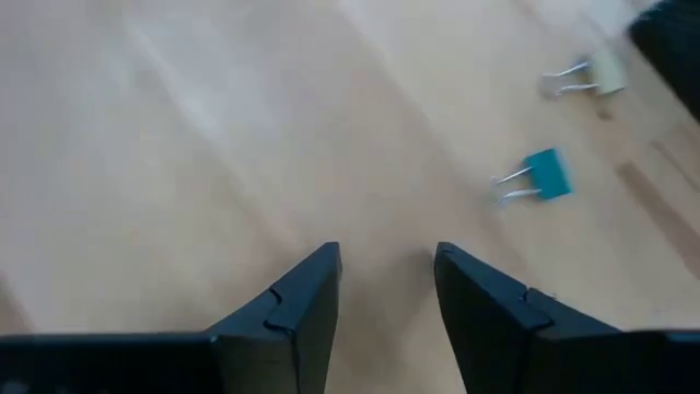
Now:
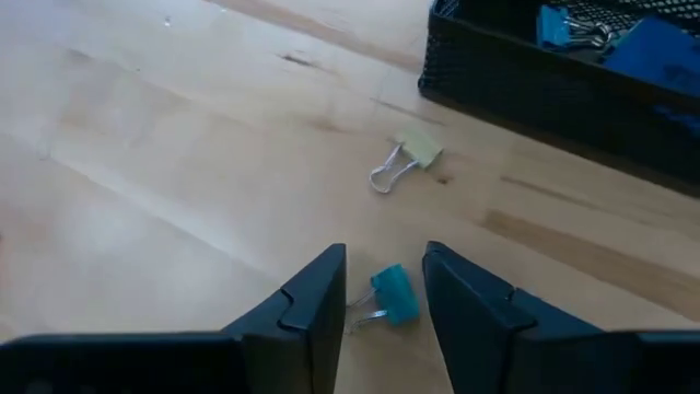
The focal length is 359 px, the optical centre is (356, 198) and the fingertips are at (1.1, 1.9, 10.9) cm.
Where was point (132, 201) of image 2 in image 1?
out of view
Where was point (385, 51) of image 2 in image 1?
out of view
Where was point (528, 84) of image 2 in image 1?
out of view
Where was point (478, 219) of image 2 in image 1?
[617, 165]
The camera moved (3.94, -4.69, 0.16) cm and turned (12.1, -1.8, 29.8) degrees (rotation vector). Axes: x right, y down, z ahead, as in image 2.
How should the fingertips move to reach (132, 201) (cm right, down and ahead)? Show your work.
Match in image 1: out of view, so can't triangulate
Estimated depth ≈ 12.5 cm
Right of the camera = (x - centre x) · depth / focal length = (132 - 356) · 12.5 / 359 = -7.8 cm
Down from the camera = (y - centre y) · depth / focal length = (201 - 198) · 12.5 / 359 = 0.1 cm
Offset = (right, down, depth) - fingertips = (-7.8, 0.1, 12.5) - (1.1, 1.9, 10.9) = (-8.9, -1.8, 1.6) cm
Between the fingers? no
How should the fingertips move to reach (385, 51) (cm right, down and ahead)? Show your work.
Match in image 1: out of view, so can't triangulate
Estimated depth ≈ 13.1 cm
Right of the camera = (x - centre x) · depth / focal length = (385 - 356) · 13.1 / 359 = 1.1 cm
Down from the camera = (y - centre y) · depth / focal length = (51 - 198) · 13.1 / 359 = -5.4 cm
Offset = (right, down, depth) - fingertips = (1.1, -5.4, 13.1) - (1.1, 1.9, 10.9) = (0.0, -7.3, 2.2) cm
Between the fingers? no
